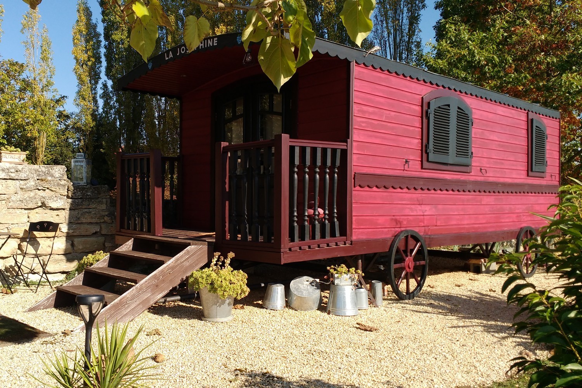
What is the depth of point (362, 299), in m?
5.441
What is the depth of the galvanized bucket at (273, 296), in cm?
538.7
